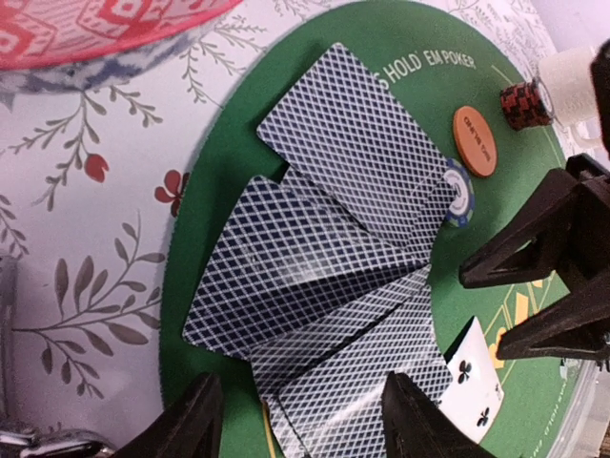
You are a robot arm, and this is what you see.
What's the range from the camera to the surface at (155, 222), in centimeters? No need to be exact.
10 centimeters.
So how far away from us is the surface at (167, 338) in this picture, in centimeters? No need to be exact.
Approximately 10 centimeters.
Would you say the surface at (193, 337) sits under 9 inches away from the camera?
Yes
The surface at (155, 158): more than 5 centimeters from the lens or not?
Yes
